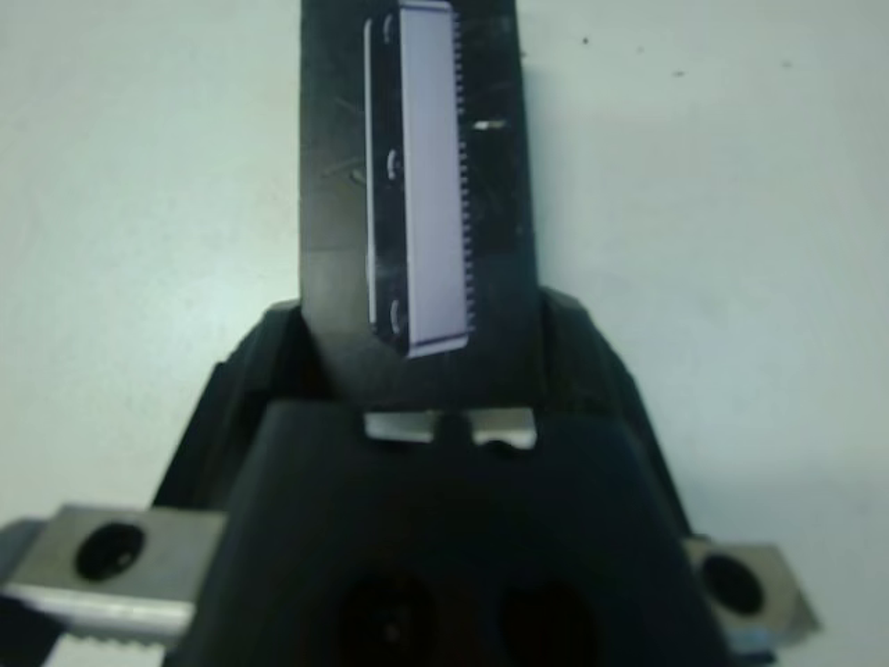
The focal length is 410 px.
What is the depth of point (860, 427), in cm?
11.3
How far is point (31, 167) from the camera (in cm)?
14.3
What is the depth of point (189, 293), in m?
0.131
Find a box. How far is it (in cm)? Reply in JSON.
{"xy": [418, 267], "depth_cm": 9.5}
